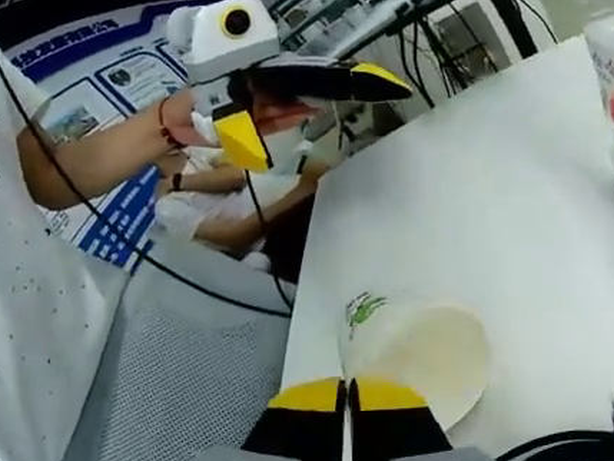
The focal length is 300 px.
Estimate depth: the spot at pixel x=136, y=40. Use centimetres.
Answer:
around 192.0 cm
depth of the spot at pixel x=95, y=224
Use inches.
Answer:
around 53.5 in
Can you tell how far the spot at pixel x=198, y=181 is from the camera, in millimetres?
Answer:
around 1051 mm
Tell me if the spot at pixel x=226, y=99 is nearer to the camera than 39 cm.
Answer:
yes
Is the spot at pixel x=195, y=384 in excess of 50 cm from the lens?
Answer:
no
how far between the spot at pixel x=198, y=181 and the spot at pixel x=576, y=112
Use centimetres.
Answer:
around 108.8 cm
